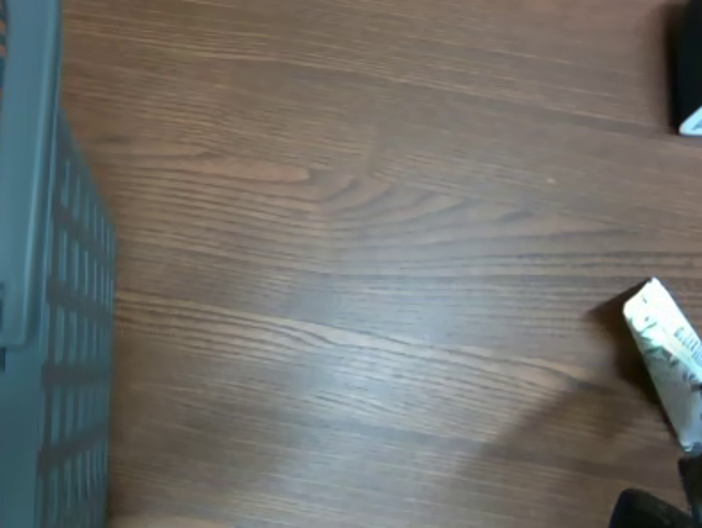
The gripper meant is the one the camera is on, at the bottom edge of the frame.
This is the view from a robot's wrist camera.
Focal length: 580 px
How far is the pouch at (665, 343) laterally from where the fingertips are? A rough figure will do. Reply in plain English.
To line the gripper up with the pouch at (665, 343), it needs to move 285 mm right.
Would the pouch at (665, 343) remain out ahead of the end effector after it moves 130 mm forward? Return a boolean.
true
